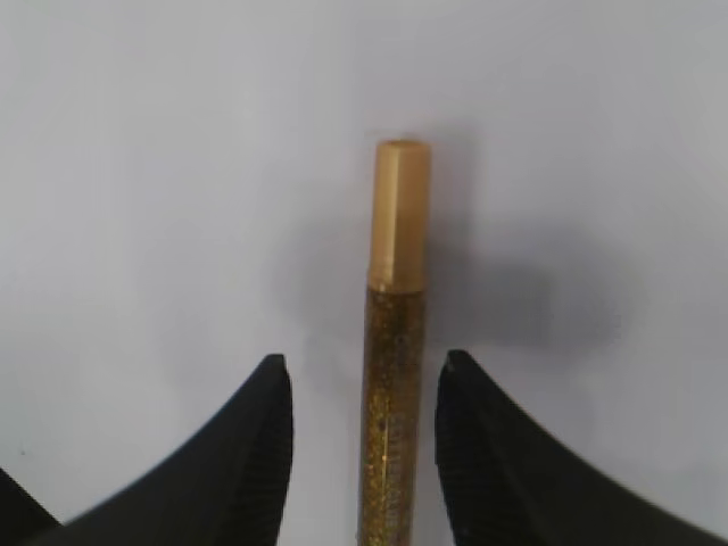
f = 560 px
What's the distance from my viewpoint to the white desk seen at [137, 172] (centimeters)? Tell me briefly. The white desk seen at [137, 172] has a depth from the camera of 14.0 centimetres.
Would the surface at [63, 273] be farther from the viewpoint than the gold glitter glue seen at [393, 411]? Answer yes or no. yes
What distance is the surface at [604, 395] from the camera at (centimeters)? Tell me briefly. Along the camera's viewing axis, the surface at [604, 395] is 13.7 centimetres out.
